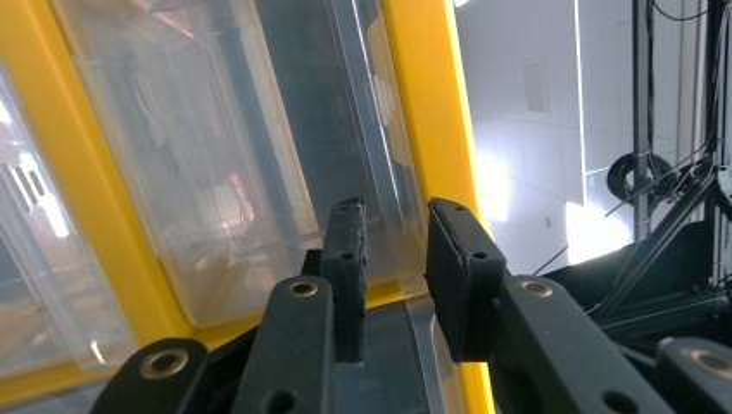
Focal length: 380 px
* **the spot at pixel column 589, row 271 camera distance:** 1.32 m
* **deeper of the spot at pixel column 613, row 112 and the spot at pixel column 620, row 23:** The spot at pixel column 613, row 112
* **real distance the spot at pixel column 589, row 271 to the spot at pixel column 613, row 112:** 0.88 m
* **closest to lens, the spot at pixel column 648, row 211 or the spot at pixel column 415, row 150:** The spot at pixel column 415, row 150
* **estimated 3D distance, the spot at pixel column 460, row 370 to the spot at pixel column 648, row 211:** 1.81 m
